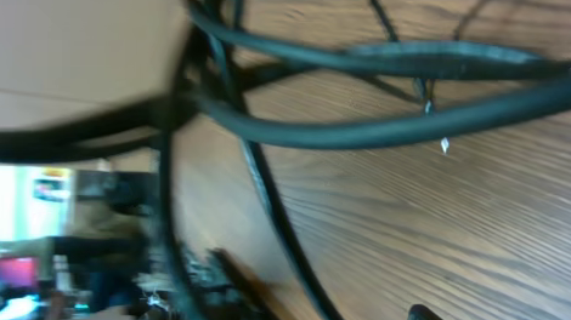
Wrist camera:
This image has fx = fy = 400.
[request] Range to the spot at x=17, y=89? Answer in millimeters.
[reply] I'd say 788 millimeters.
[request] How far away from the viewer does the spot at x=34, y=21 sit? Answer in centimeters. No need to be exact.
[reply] It's about 77 centimeters away.
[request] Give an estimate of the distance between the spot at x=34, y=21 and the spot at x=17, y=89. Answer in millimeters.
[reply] ~134 millimeters
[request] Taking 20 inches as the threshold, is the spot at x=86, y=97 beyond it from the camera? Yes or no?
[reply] yes
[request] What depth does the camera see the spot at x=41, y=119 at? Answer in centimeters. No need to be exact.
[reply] Depth: 82 centimeters.
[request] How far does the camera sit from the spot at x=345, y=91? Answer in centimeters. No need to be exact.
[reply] About 39 centimeters from the camera.
